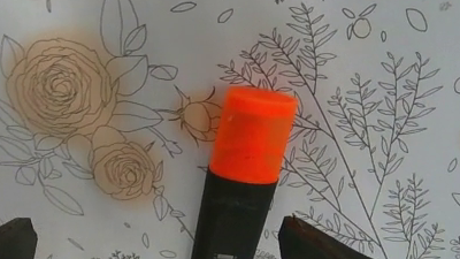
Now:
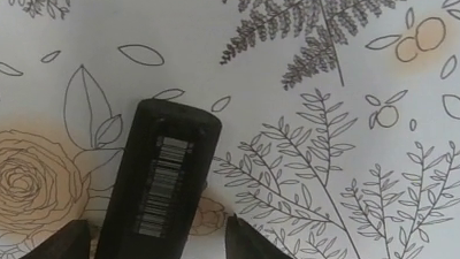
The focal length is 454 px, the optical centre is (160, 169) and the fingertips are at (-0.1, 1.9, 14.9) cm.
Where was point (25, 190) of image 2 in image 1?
[65, 94]
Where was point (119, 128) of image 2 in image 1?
[143, 37]
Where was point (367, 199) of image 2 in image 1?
[350, 108]
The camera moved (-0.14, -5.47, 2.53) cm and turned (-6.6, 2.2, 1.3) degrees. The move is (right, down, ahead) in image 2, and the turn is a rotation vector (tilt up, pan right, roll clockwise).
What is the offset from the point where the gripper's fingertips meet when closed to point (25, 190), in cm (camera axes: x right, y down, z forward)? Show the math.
In image 1: (65, 94)
Lens distortion: small
Corrected for the turn = (65, 94) rotated by (6.6, -2.2, -1.3) degrees = (42, 41)
Shift in y = 41 - 190 = -149 px
Pixels from centre = 41 - 169 = -128 px
Depth = (focal length × move down - pixels from centre × move ahead) / shift = (454 × (-5.47) - (-128) × 2.53) / (-149) = (-2483.38 - (-323.84)) / (-149) = -2159.54 / (-149) = 14.5 cm
Right of the camera = (x - centre x) × depth / focal length = (25 - 160) × 14.5 / 454 = -4.3 cm
Down from the camera = (y - centre y) × depth / focal length = (190 - 169) × 14.5 / 454 = 0.7 cm
From the fingertips = (right, down, depth) - fingertips = (-4.3, 0.7, 14.5) - (-0.1, 1.9, 14.9) = (-4.2, -1.2, -0.4) cm
Between the fingers? maybe
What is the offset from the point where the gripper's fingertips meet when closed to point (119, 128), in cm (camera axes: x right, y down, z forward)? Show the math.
In image 1: (143, 37)
Lens distortion: small
Corrected for the turn = (143, 37) rotated by (6.6, -2.2, -1.3) degrees = (121, -22)
Shift in y = -22 - 128 = -150 px
Pixels from centre = -22 - 169 = -191 px
Depth = (focal length × move down - pixels from centre × move ahead) / shift = (454 × (-5.47) - (-191) × 2.53) / (-150) = (-2483.38 - (-483.23)) / (-150) = -2000.15 / (-150) = 13.3 cm
Right of the camera = (x - centre x) × depth / focal length = (119 - 160) × 13.3 / 454 = -1.2 cm
Down from the camera = (y - centre y) × depth / focal length = (128 - 169) × 13.3 / 454 = -1.2 cm
From the fingertips = (right, down, depth) - fingertips = (-1.2, -1.2, 13.3) - (-0.1, 1.9, 14.9) = (-1.1, -3.1, -1.6) cm
Between the fingers? no
